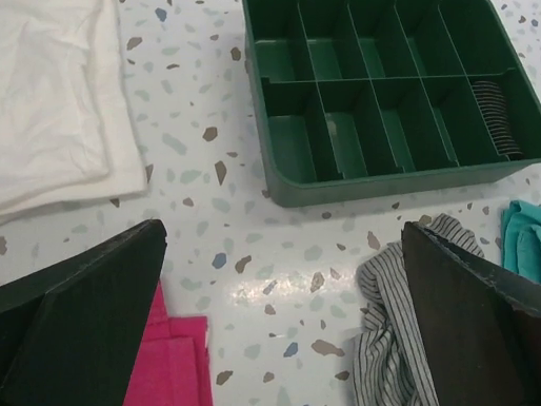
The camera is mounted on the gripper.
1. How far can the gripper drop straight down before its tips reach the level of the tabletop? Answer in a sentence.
The fingertips are 0.254 meters off the tabletop.
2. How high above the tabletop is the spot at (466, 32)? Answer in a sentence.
Measured up from the tabletop, the spot at (466, 32) is at 0.043 meters.
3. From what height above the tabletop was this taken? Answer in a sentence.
The lens's height over the tabletop is 0.397 meters.
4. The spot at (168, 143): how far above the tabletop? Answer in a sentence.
The spot at (168, 143) is 0.000 meters above the tabletop.
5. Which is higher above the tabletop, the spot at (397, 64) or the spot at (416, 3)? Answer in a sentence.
The one that's higher is the spot at (416, 3).
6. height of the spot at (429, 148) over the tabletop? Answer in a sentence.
Measured up from the tabletop, the spot at (429, 148) is at 0.040 meters.
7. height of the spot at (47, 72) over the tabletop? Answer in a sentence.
The spot at (47, 72) is 0.017 meters above the tabletop.
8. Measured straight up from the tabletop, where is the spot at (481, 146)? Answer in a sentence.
Measured up from the tabletop, the spot at (481, 146) is at 0.052 meters.
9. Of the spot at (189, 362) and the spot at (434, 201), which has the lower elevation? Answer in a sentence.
Of the spot at (189, 362) and the spot at (434, 201), the spot at (434, 201) is lower.
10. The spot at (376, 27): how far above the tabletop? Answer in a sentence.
The spot at (376, 27) is 0.026 meters above the tabletop.
